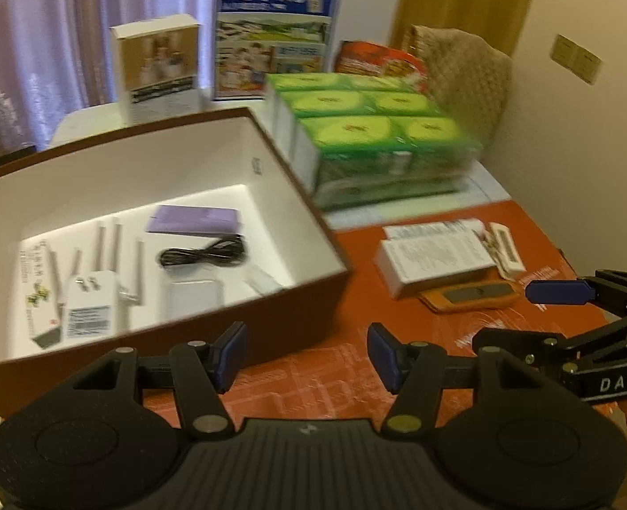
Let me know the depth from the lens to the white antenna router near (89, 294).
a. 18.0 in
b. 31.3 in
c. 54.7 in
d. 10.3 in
d.

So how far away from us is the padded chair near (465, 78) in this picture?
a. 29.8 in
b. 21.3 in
a.

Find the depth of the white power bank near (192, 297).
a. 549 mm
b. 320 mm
b.

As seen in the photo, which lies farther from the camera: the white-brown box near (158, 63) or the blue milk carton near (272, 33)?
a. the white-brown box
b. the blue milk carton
b.

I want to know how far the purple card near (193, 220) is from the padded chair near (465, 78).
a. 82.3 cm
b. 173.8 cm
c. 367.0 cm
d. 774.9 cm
a.

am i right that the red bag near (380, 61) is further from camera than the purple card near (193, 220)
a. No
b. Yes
b.

